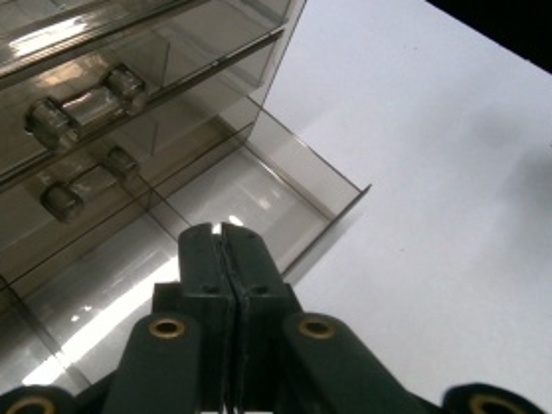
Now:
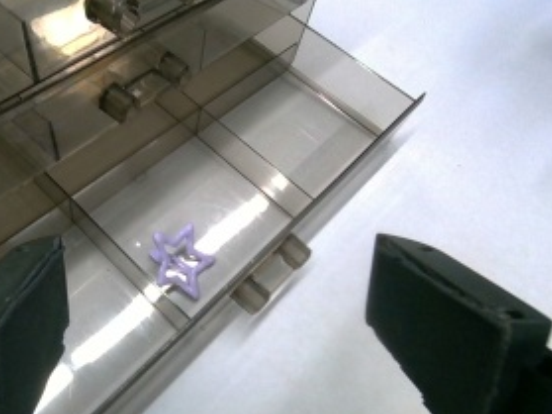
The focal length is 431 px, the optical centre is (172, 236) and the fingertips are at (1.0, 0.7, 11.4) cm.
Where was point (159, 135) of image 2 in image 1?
[109, 217]
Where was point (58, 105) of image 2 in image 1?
out of view
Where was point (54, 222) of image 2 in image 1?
out of view
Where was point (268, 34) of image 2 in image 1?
[229, 113]
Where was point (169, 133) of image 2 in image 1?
[120, 213]
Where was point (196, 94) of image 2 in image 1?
[149, 174]
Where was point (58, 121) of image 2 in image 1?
out of view
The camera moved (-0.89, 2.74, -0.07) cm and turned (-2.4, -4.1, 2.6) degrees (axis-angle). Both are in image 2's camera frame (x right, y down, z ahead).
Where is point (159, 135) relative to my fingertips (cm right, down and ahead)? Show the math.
In image 1: (109, 217)
Lens distortion: small
Corrected for the turn = (109, 217) rotated by (2.4, 4.1, -2.6) degrees = (139, 201)
Shift in y = 201 - 135 = 66 px
Pixels from centre = 201 - 236 = -35 px
Depth = (focal length · move down - pixels from centre · move ahead) / shift = (431 · 2.74 - (-35) · (-0.07)) / 66 = (1180.94 - 2.45) / 66 = 1178.49 / 66 = 17.9 cm
Right of the camera = (x - centre x) · depth / focal length = (159 - 172) · 17.9 / 431 = -0.5 cm
Down from the camera = (y - centre y) · depth / focal length = (135 - 236) · 17.9 / 431 = -4.2 cm
Offset = (right, down, depth) - fingertips = (-0.5, -4.2, 17.9) - (1.0, 0.7, 11.4) = (-1.5, -4.9, 6.5) cm
Between the fingers? no
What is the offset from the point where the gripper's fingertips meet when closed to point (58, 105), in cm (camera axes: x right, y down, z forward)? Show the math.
In image 1: out of view, so can't triangulate
Estimated depth ≈ 12.7 cm
Right of the camera = (x - centre x) · depth / focal length = (58 - 172) · 12.7 / 431 = -3.4 cm
Down from the camera = (y - centre y) · depth / focal length = (105 - 236) · 12.7 / 431 = -3.9 cm
Offset = (right, down, depth) - fingertips = (-3.4, -3.9, 12.7) - (1.0, 0.7, 11.4) = (-4.4, -4.6, 1.3) cm
Between the fingers? no
